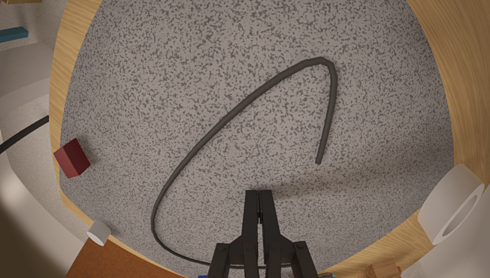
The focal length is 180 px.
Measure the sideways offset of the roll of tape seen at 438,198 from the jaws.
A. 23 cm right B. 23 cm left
A.
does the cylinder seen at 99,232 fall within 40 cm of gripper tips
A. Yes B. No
A.
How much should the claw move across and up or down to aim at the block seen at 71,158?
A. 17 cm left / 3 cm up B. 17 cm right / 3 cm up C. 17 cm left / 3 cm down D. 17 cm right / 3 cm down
A.
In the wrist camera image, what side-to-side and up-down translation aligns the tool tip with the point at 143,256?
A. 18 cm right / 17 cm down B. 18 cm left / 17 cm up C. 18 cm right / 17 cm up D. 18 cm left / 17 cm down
D.
